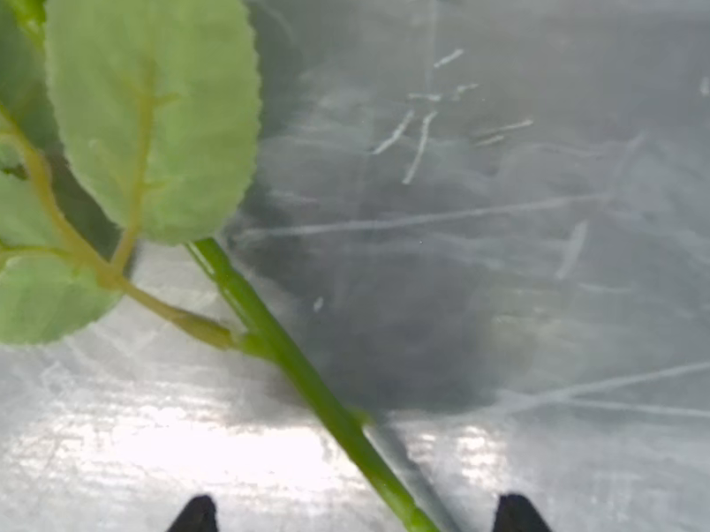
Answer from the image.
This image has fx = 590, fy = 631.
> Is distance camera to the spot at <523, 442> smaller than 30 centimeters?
yes
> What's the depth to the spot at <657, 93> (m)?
around 0.105 meters
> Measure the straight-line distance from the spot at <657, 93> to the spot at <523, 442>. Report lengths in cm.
around 6.8 centimeters
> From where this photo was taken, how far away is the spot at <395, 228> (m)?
around 0.112 meters
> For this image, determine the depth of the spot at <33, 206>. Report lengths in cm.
around 10.6 centimeters
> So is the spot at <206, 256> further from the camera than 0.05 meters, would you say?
yes
